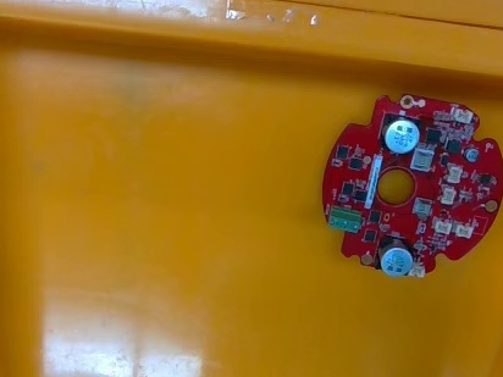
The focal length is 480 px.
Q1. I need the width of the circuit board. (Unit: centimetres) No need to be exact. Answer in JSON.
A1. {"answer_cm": 9}

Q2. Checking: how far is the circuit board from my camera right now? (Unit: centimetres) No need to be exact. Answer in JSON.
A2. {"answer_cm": 24}

